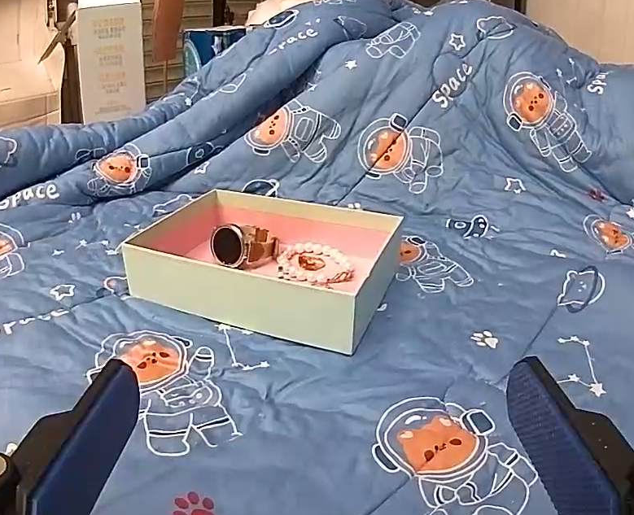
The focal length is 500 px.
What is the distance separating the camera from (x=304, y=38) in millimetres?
649

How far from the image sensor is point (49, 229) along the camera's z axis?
1.559 ft

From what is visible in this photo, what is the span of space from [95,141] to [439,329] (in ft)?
1.499

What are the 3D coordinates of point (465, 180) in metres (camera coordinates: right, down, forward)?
(0.179, -0.091, 0.578)

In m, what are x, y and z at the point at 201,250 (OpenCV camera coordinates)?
(-0.113, -0.007, 0.483)

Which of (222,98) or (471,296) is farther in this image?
(222,98)

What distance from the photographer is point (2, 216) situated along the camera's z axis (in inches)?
17.83

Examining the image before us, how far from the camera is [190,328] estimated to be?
365 mm

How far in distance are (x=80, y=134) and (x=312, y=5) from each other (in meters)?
0.409

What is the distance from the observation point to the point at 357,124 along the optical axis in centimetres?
58.7

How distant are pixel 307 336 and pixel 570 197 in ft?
1.310

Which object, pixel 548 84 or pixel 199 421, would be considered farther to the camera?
pixel 548 84

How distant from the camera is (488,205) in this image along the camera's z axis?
56.2 centimetres

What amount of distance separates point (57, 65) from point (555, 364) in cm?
145.6

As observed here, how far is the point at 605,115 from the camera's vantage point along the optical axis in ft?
1.780

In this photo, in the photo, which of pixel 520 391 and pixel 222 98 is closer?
pixel 520 391

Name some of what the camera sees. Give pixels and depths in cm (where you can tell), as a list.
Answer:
- open box (241,304): 36.0 cm
- pale bead bracelet (316,259)
- watch (245,245): 44.0 cm

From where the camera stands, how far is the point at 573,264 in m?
0.446
